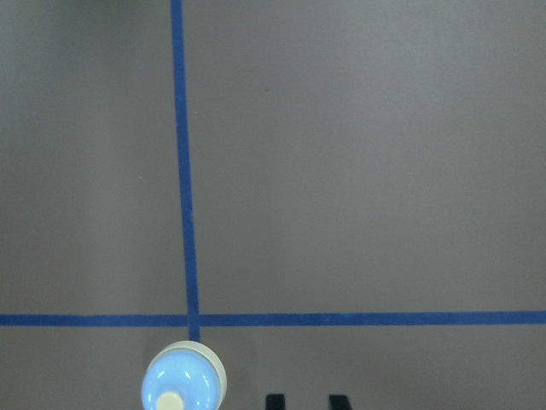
Can you measure pixel (517, 231) to pixel (14, 284)? (in m) I get 0.417m.
farther from camera: pixel (14, 284) or pixel (517, 231)? pixel (14, 284)
Please tell me the depth of pixel (451, 182) as seen from the camera. (in m) That's 0.304m.
How far does the camera sit from pixel (60, 287)? (in m) The depth is 0.339m.
What's the distance between pixel (225, 36) and pixel (461, 210)? (in m) About 0.235m, straight-line.
Let me know the depth of pixel (434, 120). (in m) Close to 0.306m.
